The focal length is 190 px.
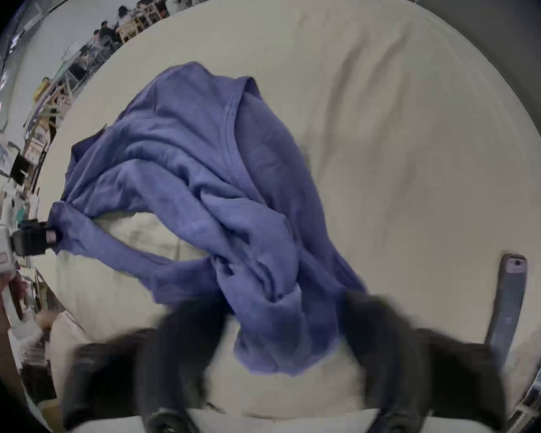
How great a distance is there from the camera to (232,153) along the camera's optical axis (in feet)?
0.613

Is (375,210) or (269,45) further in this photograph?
(269,45)

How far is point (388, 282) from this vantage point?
0.399 ft

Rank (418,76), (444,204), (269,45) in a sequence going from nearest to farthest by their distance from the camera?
1. (444,204)
2. (418,76)
3. (269,45)

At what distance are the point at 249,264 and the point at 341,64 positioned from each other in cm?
26.8

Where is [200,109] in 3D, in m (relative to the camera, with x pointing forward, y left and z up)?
(0.201, 0.091, 0.134)

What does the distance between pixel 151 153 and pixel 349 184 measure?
0.238m

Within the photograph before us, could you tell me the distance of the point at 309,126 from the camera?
160mm

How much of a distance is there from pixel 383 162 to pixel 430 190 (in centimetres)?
5.4

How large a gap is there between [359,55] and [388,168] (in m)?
0.196

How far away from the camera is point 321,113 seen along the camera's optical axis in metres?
0.161

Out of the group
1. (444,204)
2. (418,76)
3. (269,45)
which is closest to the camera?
(444,204)

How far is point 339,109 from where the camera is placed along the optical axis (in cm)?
15.9

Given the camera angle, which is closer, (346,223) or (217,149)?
(346,223)

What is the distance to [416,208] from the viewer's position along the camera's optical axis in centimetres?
12.7

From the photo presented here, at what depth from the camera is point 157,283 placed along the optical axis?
176 millimetres

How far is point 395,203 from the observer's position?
0.429 ft

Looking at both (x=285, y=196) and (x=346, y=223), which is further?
(x=285, y=196)

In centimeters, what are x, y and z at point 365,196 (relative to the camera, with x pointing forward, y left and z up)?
(13.7, -7.6, 1.5)

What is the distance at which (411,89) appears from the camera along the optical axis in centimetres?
15.3

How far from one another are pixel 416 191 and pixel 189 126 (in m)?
0.257

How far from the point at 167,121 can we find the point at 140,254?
0.171 m

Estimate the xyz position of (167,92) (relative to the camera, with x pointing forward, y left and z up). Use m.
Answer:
(0.205, 0.153, 0.177)
